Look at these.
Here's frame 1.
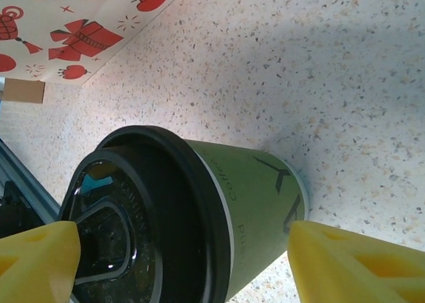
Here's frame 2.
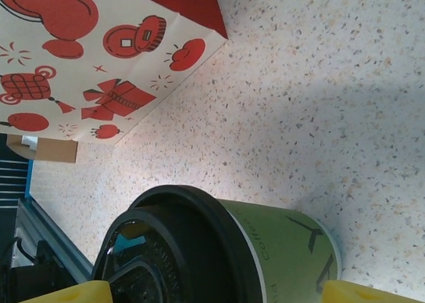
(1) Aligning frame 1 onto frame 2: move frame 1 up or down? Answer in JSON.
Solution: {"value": "down"}
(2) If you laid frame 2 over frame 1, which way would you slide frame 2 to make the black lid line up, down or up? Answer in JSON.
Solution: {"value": "up"}
